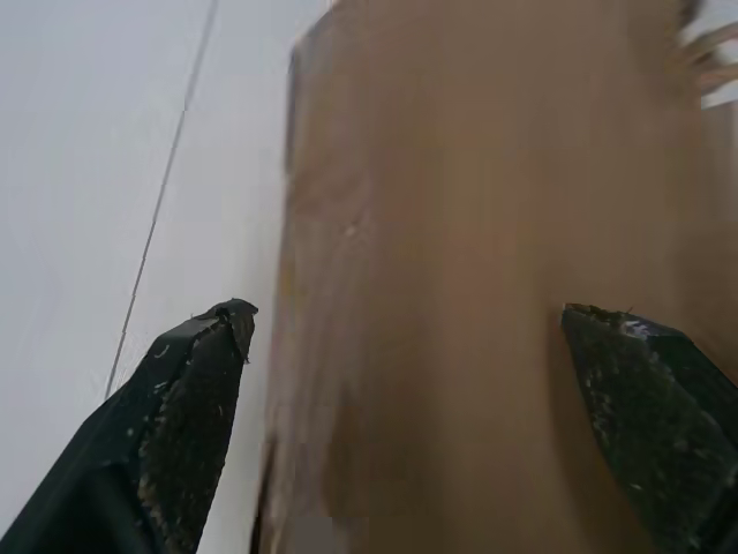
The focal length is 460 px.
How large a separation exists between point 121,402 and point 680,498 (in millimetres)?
83

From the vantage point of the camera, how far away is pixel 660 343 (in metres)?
0.073

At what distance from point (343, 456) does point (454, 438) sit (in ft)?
0.079

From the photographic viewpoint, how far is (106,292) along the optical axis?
23.0 cm

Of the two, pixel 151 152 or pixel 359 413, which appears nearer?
pixel 359 413

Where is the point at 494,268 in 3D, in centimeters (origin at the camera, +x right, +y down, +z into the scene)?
(3.0, -0.3, 10.7)

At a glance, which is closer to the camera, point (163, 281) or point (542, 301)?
point (542, 301)

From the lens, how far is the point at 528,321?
0.336 ft

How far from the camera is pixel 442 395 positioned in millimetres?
101

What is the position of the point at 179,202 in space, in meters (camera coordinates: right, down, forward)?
(-0.099, -0.041, 0.239)

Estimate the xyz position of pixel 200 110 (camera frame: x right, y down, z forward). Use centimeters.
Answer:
(-9.4, -9.5, 25.5)

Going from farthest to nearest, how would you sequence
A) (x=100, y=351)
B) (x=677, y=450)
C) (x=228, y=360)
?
(x=100, y=351)
(x=228, y=360)
(x=677, y=450)

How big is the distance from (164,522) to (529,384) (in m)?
0.072

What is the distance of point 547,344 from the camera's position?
99mm

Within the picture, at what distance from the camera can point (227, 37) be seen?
0.267 meters

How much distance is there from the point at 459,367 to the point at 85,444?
0.235 feet

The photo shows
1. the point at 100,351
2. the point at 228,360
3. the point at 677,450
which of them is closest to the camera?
the point at 677,450

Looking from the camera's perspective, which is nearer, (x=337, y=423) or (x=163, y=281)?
(x=337, y=423)

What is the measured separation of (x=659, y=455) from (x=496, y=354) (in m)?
0.037

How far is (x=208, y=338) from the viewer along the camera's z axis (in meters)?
0.081

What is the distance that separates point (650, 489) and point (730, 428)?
0.019 meters

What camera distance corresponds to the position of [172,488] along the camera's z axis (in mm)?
66

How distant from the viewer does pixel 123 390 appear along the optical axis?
0.070 meters
